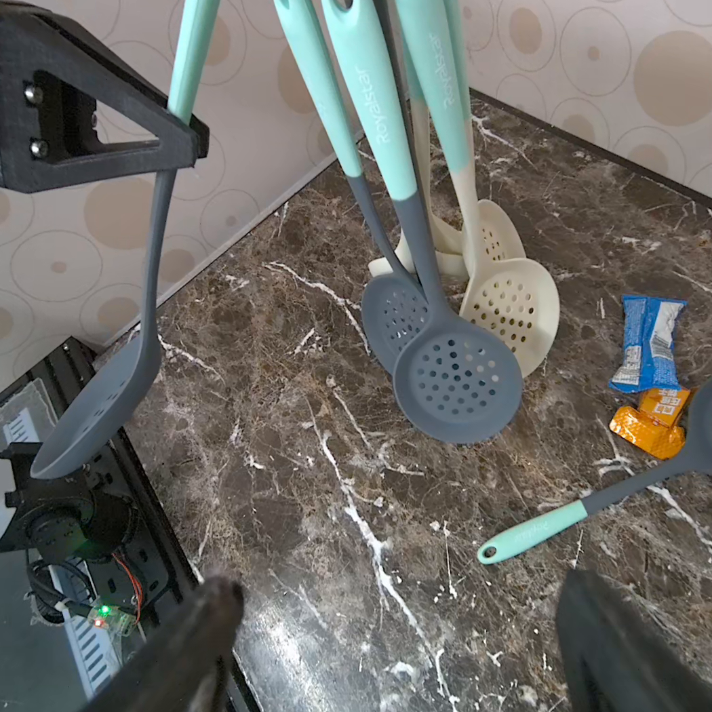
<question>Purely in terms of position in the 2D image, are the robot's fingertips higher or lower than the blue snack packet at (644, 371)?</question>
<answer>lower</answer>
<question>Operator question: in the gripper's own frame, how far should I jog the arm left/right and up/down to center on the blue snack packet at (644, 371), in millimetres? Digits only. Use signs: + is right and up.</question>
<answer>(237, -142)</answer>
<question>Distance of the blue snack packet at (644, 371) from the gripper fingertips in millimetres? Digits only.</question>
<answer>428</answer>
